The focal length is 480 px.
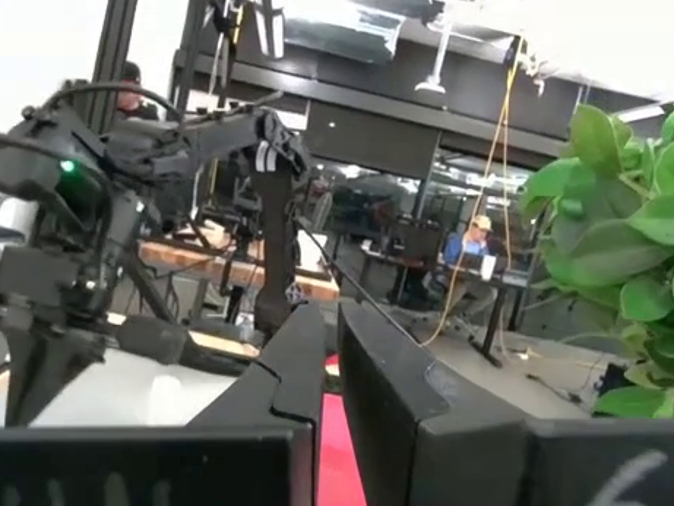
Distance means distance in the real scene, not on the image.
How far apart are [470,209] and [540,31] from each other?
5.451 feet

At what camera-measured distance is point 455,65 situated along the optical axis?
4.76 metres

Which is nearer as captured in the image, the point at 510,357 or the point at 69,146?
the point at 69,146

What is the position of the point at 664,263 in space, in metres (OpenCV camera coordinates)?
(0.150, 0.005, 0.235)

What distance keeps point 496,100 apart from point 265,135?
4.74 meters

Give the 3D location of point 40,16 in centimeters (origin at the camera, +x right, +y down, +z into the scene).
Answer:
(-206.9, -164.7, 313.6)

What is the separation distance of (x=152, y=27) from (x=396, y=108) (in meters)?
2.35

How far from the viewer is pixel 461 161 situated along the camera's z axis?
4.87 meters

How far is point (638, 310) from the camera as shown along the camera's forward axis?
0.772ft

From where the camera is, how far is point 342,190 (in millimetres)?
4778

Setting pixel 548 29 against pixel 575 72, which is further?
pixel 575 72

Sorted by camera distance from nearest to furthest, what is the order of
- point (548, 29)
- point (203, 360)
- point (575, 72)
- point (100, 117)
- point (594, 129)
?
point (594, 129)
point (100, 117)
point (203, 360)
point (548, 29)
point (575, 72)

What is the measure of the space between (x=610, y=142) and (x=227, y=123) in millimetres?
354

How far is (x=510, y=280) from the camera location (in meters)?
4.67

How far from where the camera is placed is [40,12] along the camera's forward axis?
3.13 metres

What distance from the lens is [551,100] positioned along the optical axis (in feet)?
15.82

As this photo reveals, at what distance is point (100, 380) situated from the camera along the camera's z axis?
2.129 ft

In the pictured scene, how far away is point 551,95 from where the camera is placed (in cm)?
481.7

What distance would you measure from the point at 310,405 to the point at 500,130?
5125mm

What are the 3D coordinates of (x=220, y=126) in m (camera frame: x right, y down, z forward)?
(-0.120, -0.129, 0.481)

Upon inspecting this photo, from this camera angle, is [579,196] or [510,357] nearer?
[579,196]

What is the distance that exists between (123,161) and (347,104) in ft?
15.03

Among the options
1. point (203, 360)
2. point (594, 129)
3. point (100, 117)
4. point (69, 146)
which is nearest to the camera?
point (594, 129)
